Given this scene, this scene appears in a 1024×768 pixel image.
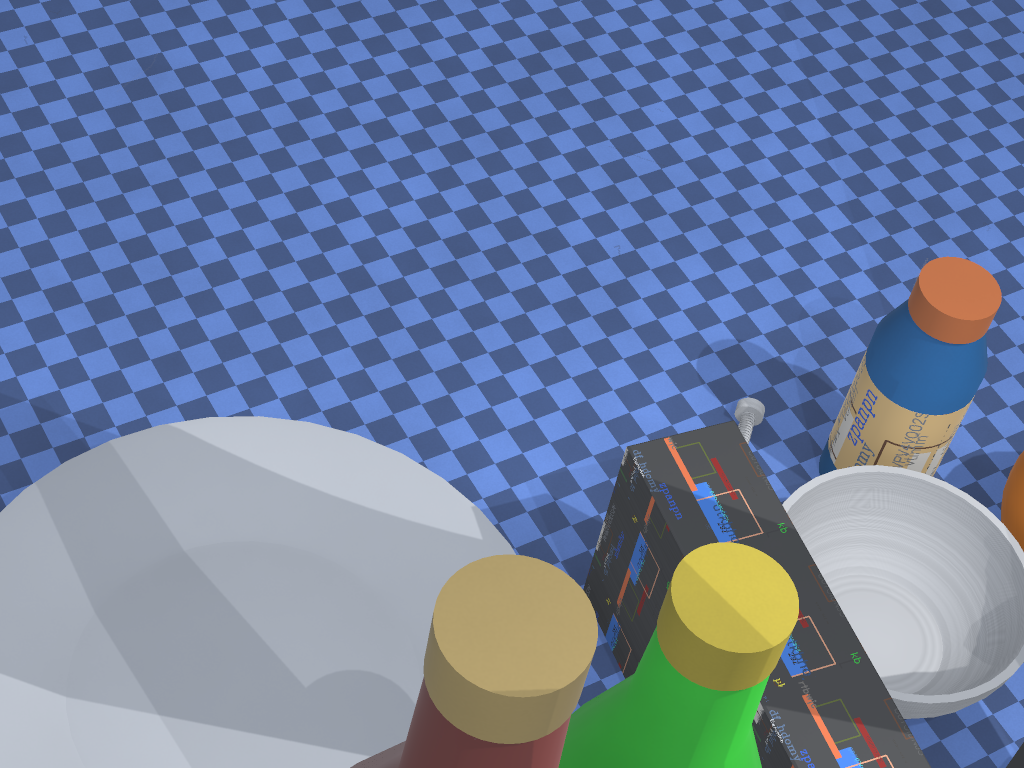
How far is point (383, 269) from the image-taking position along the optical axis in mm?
804

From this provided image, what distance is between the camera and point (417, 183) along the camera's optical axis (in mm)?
838

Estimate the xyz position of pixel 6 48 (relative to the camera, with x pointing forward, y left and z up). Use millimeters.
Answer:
(856, 223, 148)

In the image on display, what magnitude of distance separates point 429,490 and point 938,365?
0.622 ft

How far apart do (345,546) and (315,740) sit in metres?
0.079

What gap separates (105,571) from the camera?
68.7cm

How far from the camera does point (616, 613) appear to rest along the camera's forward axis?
0.689 meters

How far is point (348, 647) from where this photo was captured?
68.4 cm

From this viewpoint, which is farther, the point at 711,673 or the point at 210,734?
the point at 210,734

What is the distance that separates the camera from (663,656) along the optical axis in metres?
0.454

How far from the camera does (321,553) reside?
70.7 centimetres

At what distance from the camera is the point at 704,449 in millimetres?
651

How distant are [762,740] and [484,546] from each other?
146 millimetres

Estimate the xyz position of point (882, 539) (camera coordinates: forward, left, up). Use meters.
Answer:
(0.733, -0.140, -0.059)

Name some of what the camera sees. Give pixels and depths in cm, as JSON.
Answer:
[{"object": "bowl", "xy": [918, 582], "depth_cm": 73.1}]

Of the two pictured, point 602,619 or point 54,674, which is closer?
point 54,674

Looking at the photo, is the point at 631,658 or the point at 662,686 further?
the point at 631,658

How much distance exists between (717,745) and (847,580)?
275mm
